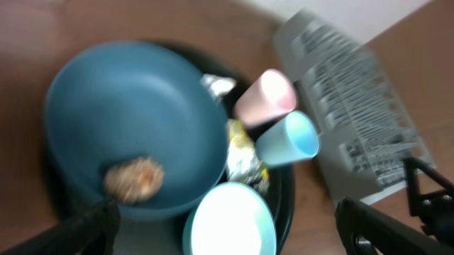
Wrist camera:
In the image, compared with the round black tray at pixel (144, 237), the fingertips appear higher.
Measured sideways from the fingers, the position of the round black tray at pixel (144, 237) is 9.0 cm left.
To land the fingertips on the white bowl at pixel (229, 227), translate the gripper 0.1 cm right, 17.3 cm down and 13.8 cm forward.
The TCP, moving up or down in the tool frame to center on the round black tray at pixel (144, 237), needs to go 14.1 cm down.
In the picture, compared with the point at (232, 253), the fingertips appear higher.
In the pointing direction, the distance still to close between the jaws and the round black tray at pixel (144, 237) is 9.7 cm.
